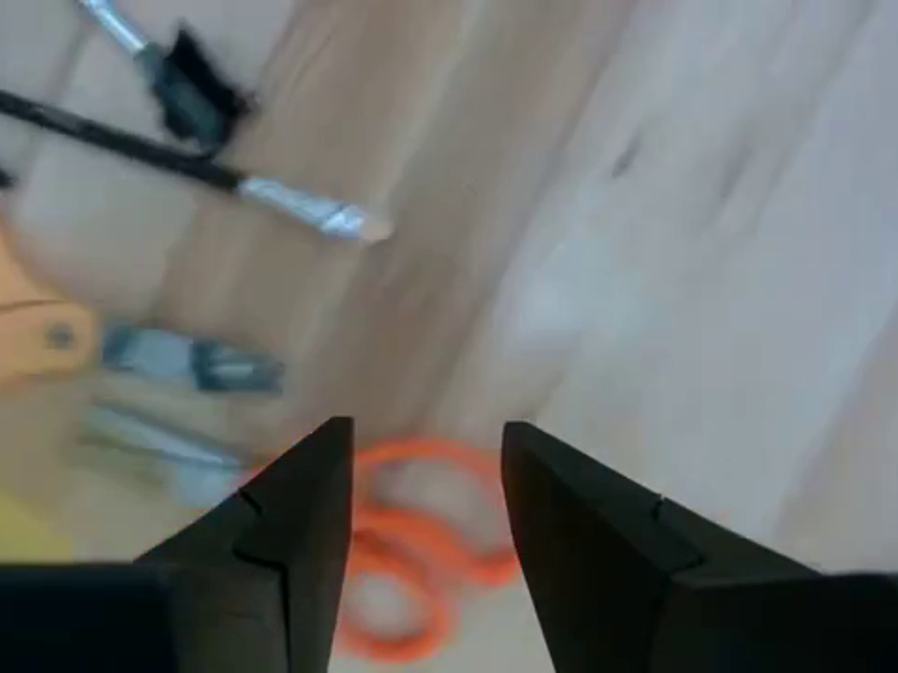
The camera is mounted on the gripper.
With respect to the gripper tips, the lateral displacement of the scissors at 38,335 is 10.0 centimetres to the left.
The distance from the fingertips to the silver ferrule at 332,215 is 7.7 centimetres.
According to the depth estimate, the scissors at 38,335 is 16.1 centimetres from the camera.
